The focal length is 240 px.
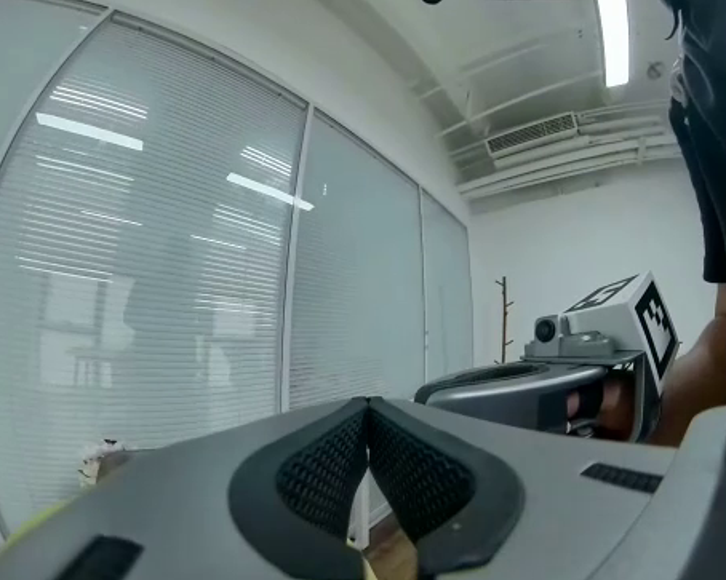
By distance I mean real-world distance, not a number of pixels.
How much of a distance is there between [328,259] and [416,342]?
0.82 meters

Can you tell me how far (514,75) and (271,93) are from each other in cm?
214.1

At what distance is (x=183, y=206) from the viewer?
69.0 cm

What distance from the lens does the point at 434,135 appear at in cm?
212.2

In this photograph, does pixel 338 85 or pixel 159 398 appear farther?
pixel 338 85

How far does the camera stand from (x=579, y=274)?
73.64 inches

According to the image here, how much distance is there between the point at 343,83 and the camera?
1271 mm

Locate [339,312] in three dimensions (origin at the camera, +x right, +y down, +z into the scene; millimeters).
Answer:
(-109, 106, 1129)

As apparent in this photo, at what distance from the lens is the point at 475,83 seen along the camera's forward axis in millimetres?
1680

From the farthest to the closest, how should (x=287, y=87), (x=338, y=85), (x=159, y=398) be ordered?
(x=338, y=85)
(x=287, y=87)
(x=159, y=398)

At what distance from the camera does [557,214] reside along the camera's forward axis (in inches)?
80.38

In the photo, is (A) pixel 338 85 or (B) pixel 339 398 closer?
(B) pixel 339 398

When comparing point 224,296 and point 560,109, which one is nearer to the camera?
point 224,296

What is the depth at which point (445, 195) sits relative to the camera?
208.1 cm

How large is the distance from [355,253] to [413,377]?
876 mm

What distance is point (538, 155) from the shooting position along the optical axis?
1765 mm

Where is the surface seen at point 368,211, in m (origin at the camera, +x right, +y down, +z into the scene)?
(0.031, -0.446, 1.327)

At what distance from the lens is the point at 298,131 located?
103.3cm

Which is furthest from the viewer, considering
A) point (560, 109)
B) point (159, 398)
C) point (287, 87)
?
point (560, 109)

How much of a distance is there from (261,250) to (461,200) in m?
2.22

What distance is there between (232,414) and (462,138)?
304.8cm

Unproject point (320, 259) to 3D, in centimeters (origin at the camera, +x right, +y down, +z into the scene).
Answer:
(-19.2, -13.7, 107.6)

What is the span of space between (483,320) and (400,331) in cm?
127.2
